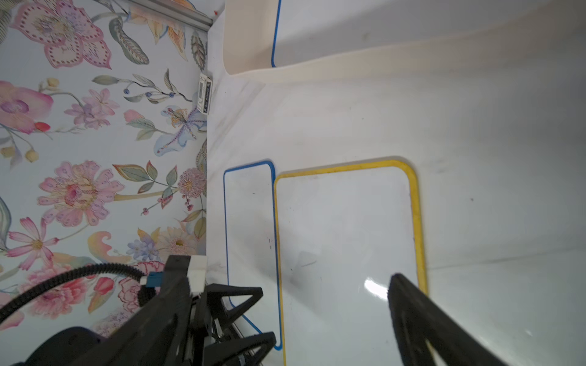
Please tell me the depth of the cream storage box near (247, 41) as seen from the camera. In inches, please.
14.4
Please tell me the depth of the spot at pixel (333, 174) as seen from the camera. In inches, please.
10.5
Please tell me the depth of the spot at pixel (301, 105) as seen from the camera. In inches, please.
12.3
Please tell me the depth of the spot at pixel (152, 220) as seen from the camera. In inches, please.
23.4
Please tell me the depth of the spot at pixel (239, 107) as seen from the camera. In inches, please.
19.1
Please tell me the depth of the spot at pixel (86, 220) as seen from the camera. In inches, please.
20.0
